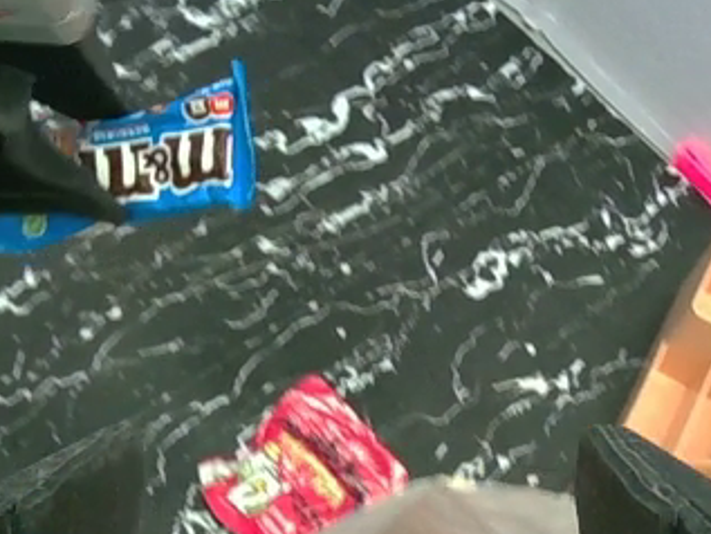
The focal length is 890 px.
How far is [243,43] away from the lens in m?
0.70

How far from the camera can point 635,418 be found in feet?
1.77

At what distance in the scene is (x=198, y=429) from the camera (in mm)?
542

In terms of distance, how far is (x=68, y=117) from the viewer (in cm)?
39.8

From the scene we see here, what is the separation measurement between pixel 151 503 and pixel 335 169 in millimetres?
268

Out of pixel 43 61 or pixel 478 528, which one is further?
pixel 43 61

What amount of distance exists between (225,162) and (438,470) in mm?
257

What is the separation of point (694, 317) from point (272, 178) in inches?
12.00

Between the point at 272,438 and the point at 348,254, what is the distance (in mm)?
145

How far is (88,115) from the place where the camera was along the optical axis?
1.289ft

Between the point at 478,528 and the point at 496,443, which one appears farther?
the point at 496,443

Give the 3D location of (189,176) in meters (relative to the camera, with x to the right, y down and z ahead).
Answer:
(-0.068, -0.037, 0.371)

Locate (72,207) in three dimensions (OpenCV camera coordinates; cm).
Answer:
(-11.6, -2.4, 37.3)

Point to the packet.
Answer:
(149, 167)

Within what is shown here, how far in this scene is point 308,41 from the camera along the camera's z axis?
710 millimetres

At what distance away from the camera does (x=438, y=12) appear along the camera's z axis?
2.411ft

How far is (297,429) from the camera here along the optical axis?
0.53m

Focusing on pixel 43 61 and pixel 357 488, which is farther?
pixel 357 488
